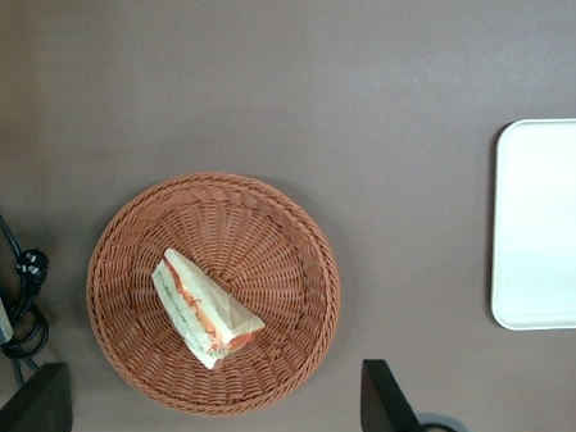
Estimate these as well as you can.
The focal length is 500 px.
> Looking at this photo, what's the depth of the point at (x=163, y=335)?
62.9 centimetres or so.
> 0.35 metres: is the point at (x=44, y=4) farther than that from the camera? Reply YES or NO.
YES
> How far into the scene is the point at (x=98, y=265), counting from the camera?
Somewhere near 56.3 centimetres.
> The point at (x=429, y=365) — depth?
It's 65.6 centimetres away.
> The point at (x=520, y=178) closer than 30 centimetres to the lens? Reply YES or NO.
NO
